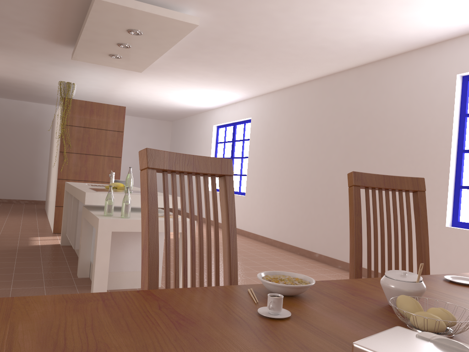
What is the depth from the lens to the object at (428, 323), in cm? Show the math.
Opposite edges: (409, 319), (446, 325)
True size across the line of sight ≈ 6.8 cm
Size in pixels = sqrt((446 - 409)^2 + (325 - 319)^2) = 37 px
Focal length ≈ 410 px
Depth = focal length * true size / size in pixels = 410 * 6.8 / 37 = 75.4 cm
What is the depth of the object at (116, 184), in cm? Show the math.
Opposite edges: (108, 184), (124, 185)
True size across the line of sight ≈ 16.1 cm
Size in pixels = sqrt((124 - 108)^2 + (185 - 184)^2) = 16 px
Depth = focal length * true size / size in pixels = 410 * 16.1 / 16 = 412.6 cm
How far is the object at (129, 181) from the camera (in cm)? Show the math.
Opposite edges: (131, 167), (130, 191)
True size across the line of sight ≈ 21.5 cm
Size in pixels = sqrt((131 - 130)^2 + (191 - 167)^2) = 24 px
Depth = focal length * true size / size in pixels = 410 * 21.5 / 24 = 367.3 cm
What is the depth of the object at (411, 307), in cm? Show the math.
Opposite edges: (397, 297), (409, 318)
True size across the line of sight ≈ 4.9 cm
Size in pixels = sqrt((409 - 397)^2 + (318 - 297)^2) = 24 px
Depth = focal length * true size / size in pixels = 410 * 4.9 / 24 = 83.7 cm
